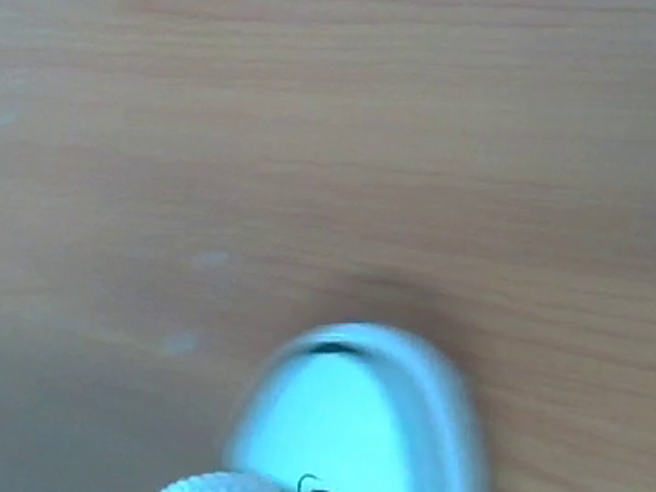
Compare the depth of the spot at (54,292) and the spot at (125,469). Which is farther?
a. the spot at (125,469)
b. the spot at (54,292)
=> b.
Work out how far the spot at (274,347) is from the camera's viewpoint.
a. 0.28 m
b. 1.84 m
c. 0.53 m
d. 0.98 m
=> a.
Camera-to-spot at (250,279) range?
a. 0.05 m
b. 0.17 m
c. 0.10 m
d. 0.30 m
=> d.
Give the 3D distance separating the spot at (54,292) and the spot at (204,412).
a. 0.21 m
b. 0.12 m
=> b.
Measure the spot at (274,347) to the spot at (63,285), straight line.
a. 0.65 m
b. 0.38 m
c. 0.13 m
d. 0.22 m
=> c.
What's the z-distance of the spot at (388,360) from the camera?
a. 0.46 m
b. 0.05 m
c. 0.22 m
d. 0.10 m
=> c.
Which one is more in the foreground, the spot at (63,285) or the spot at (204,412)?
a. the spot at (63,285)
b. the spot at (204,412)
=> b.
